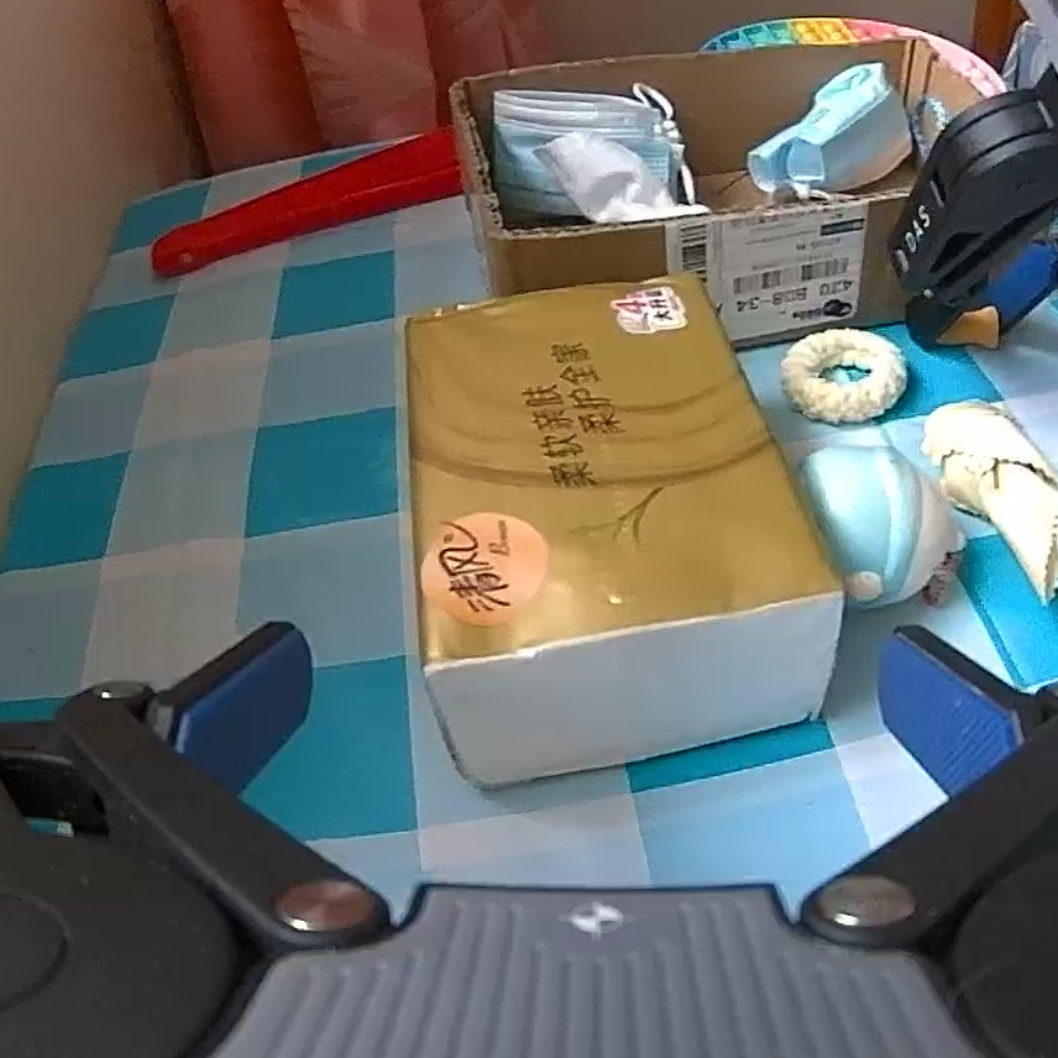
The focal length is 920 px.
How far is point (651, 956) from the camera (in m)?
0.053
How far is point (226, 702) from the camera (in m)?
0.107
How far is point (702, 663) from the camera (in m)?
0.203
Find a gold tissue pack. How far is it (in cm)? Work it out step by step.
Pixel: (622, 581)
Opposite edges: (412, 560), (792, 484)
Size in the image = √((792 − 412)² + (560 − 484)²) = 388 px
Real size ≈ 9.2 cm
Depth = focal length × real size ÷ size in the image = 920 × 9.2 ÷ 388 = 21.8 cm
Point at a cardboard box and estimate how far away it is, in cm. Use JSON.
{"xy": [780, 268], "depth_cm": 32.4}
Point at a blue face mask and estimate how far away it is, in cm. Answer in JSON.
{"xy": [849, 141], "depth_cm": 38.5}
